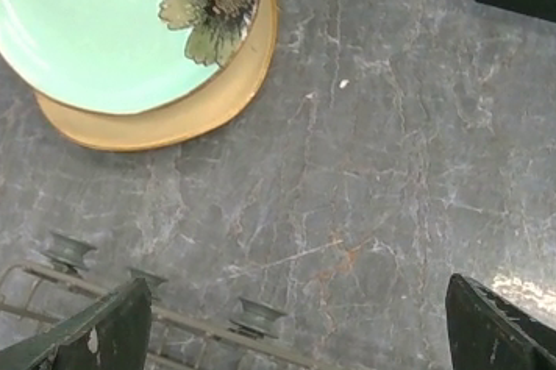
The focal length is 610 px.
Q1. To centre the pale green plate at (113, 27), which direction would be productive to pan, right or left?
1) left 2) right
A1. 1) left

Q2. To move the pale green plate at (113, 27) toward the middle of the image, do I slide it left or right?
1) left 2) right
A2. 2) right

